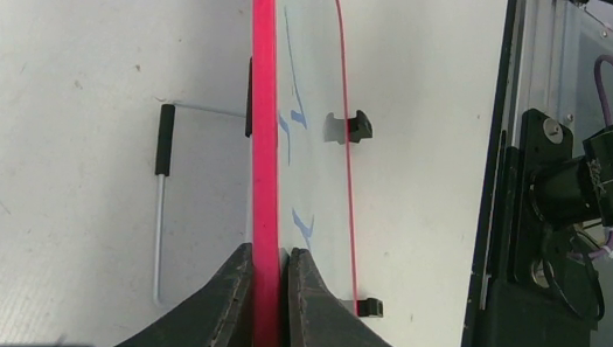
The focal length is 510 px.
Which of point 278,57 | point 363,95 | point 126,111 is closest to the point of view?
point 278,57

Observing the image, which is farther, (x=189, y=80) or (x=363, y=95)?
(x=363, y=95)

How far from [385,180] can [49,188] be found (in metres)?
0.27

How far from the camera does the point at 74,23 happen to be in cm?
36.8

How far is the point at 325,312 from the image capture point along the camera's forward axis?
9.1 centimetres

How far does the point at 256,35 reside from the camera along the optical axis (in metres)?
0.14

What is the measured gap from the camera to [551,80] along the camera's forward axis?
0.60m

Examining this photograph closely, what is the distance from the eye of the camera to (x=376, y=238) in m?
0.43

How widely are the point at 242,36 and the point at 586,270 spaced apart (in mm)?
422

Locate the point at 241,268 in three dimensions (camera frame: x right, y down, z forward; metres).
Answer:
(-0.016, 0.022, 0.118)

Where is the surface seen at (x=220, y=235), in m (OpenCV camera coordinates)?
(-0.064, 0.046, 0.372)

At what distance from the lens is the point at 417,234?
0.46 meters

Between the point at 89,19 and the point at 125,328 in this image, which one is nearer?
the point at 125,328

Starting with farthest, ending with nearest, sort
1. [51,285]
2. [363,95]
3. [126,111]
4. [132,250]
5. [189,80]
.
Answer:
[363,95], [189,80], [126,111], [132,250], [51,285]

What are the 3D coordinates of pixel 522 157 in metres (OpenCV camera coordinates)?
(0.225, -0.016, 0.534)

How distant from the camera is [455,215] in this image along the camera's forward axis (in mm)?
481

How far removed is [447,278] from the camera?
17.97 inches

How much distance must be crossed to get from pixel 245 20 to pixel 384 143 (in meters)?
0.16

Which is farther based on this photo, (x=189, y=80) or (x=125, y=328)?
(x=189, y=80)

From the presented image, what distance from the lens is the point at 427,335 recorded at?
0.43 meters

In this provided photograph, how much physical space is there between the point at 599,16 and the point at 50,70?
2.201 ft

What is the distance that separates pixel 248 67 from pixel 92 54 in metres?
0.12

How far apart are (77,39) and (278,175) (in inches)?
11.91
